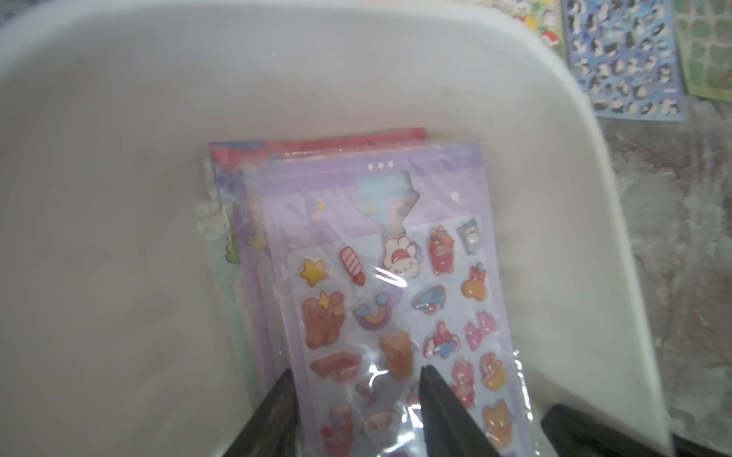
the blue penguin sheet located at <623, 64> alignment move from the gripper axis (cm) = right 17.6, then up 10.5
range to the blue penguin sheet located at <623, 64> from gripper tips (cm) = 24.6
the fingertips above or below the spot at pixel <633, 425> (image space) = above
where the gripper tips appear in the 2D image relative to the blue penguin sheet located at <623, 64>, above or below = below
